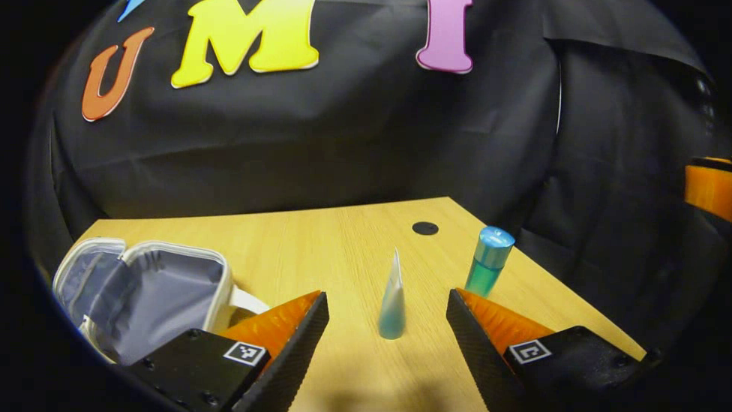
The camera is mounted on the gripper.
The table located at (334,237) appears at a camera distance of 433 mm.
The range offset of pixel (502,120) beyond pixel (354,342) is 296 mm.
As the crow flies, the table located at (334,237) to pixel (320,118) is 266 mm.
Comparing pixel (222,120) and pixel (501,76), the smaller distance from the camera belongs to pixel (222,120).
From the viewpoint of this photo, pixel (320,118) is 450 mm away.
